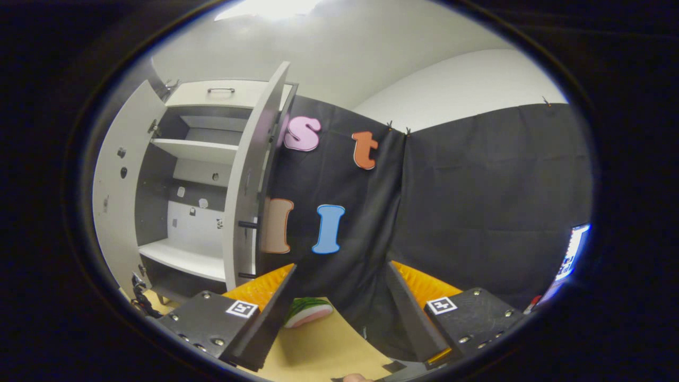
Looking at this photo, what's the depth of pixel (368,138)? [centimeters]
Around 84.8 centimeters.
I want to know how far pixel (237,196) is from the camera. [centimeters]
Around 17.7 centimeters.
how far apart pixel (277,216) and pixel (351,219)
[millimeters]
Around 344 millimeters.
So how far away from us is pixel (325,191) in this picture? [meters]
Around 0.754 meters.
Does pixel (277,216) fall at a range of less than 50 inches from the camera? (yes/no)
Yes.
